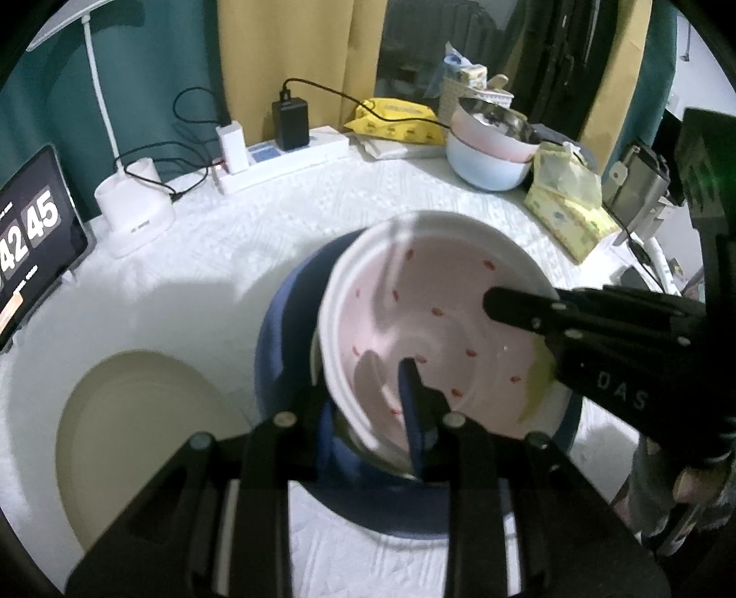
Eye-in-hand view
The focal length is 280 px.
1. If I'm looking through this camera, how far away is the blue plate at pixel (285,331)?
The blue plate at pixel (285,331) sits 5.1 inches from the camera.
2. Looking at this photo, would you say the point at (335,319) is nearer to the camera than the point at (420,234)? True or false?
true
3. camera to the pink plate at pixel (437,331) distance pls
The depth of the pink plate at pixel (437,331) is 6.1 inches.
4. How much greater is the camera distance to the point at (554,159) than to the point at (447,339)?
With the point at (447,339) set to zero depth, the point at (554,159) sits at 3.6 inches.
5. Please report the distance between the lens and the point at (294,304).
The distance between the lens and the point at (294,304) is 5.4 inches.
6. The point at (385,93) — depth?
The range from the camera to the point at (385,93) is 23.8 inches.
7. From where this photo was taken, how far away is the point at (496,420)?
The point at (496,420) is at a depth of 4.8 inches.
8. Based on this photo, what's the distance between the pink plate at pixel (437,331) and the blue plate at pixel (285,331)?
Going straight from the pink plate at pixel (437,331) to the blue plate at pixel (285,331) covers 3.2 inches.
